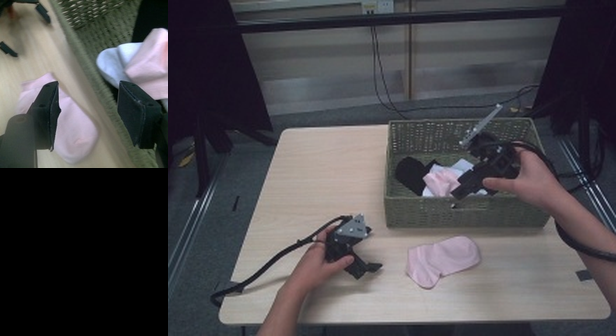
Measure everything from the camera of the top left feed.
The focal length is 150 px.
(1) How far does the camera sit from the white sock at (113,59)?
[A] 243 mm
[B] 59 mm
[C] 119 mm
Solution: [A]
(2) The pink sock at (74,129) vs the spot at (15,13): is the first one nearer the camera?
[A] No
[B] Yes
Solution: [B]
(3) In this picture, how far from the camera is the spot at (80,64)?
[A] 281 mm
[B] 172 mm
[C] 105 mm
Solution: [A]
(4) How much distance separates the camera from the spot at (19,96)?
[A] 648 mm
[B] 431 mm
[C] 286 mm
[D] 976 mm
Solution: [C]
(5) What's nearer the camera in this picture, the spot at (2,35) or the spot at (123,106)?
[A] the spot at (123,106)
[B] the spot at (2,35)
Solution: [A]
